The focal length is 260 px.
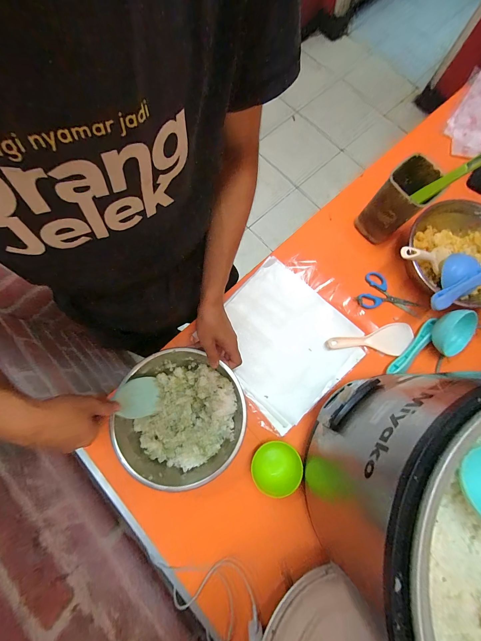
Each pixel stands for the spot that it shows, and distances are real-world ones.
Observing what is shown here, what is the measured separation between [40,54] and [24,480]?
55.1cm

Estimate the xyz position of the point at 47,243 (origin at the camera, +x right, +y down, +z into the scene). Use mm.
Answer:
(-167, -67, 222)

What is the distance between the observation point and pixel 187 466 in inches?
17.80

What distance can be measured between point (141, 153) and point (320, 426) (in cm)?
44.2

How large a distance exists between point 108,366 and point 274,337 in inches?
27.73

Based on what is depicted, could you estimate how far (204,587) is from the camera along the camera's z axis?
448mm

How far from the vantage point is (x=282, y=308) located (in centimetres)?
56.9

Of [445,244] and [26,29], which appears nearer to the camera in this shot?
[26,29]

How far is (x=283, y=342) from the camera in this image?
55.6 cm

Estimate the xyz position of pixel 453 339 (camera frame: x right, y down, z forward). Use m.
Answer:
(0.432, 0.040, 0.520)

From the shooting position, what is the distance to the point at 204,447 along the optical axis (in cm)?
46.7

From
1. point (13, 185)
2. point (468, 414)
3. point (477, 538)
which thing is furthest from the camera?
point (477, 538)

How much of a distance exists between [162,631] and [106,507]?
0.21 m

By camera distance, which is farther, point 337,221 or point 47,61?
point 337,221

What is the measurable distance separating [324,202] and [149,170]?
4.874ft

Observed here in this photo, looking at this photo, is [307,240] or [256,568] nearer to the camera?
[256,568]

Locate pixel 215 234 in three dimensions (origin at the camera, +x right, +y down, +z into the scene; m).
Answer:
(-0.040, -0.136, 0.406)

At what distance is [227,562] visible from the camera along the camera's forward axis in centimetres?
45.4

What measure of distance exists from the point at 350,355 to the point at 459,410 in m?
0.30

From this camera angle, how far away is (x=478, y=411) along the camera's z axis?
0.730ft

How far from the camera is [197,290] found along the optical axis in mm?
493

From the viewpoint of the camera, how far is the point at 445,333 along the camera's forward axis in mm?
516

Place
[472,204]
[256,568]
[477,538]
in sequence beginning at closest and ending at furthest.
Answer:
1. [477,538]
2. [256,568]
3. [472,204]
